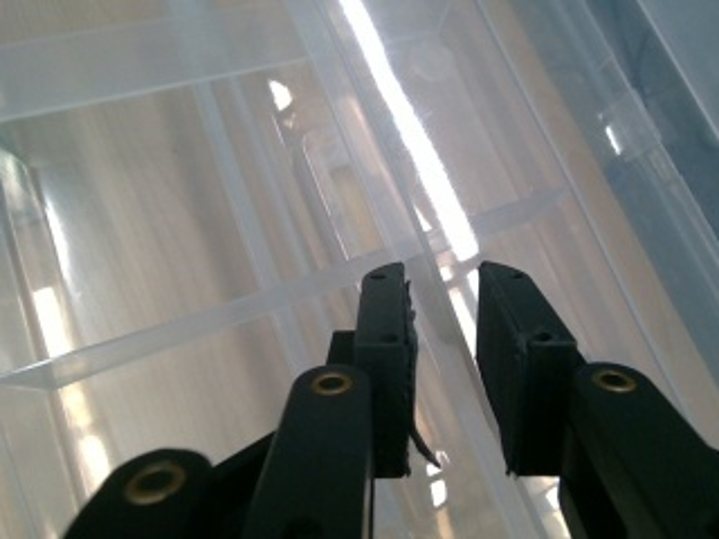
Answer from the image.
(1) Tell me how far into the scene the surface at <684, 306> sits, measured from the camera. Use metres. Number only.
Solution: 0.298
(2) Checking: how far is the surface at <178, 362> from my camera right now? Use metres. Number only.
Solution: 0.255
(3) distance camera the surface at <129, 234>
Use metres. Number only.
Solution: 0.264
